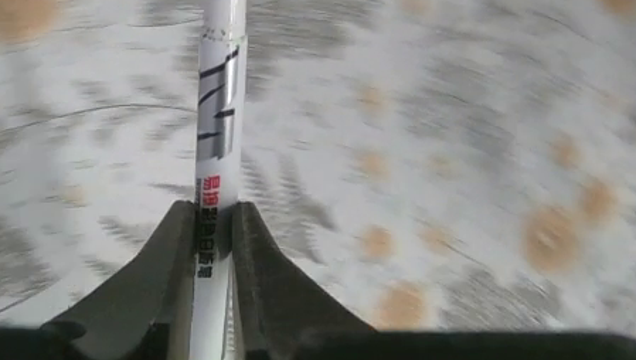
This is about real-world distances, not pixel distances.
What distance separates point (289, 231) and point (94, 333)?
0.824 feet

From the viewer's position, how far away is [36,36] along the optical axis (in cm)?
26.4

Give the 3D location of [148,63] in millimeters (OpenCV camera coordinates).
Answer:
(-83, -57, 286)

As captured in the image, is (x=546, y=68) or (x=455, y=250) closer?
(x=455, y=250)

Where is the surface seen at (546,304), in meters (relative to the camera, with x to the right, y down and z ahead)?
(0.131, 0.072, 0.389)

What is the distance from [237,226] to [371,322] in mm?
232

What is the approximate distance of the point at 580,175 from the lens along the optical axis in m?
0.399

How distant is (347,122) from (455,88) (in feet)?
0.234

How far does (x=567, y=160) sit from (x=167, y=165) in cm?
24.5

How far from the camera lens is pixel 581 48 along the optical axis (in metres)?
0.398

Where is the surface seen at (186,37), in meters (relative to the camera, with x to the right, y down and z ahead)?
(-0.066, -0.071, 0.294)

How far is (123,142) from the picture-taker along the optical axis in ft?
0.927

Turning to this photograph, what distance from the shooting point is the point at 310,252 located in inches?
12.80

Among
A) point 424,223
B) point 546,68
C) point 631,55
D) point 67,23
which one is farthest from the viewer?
point 631,55

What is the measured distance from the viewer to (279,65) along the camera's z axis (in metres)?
0.315

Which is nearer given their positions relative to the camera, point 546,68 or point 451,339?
point 451,339

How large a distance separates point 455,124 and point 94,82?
202 millimetres

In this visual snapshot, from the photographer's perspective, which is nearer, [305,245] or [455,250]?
[305,245]

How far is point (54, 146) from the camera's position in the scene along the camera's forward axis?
26.9 cm

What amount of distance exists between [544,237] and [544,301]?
0.037 meters

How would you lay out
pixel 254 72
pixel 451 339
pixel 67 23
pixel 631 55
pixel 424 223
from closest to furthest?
pixel 451 339 < pixel 67 23 < pixel 254 72 < pixel 424 223 < pixel 631 55

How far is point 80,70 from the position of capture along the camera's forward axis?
0.273 m

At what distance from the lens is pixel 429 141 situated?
1.162 ft
